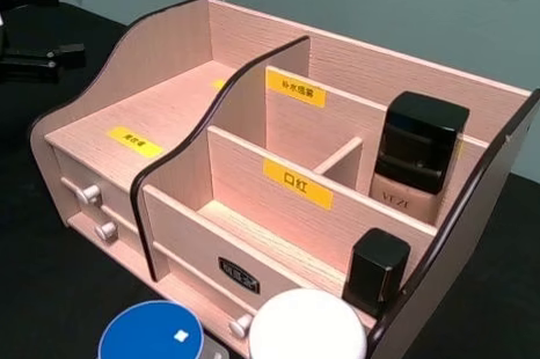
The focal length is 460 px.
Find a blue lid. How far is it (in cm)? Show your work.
Position in the image: (153, 338)
Opposite edges: (99, 345), (202, 345)
Apparent size = 202 − 99 = 103 px
Physical size ≈ 5.3 cm
Depth = focal length × physical size ÷ apparent size = 460 × 5.3 ÷ 103 = 23.7 cm
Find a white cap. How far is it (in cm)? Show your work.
Position in the image: (307, 337)
Opposite edges: (250, 355), (364, 355)
Apparent size = 364 − 250 = 114 px
Physical size ≈ 3.3 cm
Depth = focal length × physical size ÷ apparent size = 460 × 3.3 ÷ 114 = 13.3 cm
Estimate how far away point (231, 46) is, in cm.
39.4
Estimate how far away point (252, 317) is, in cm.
28.1
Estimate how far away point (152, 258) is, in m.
0.308
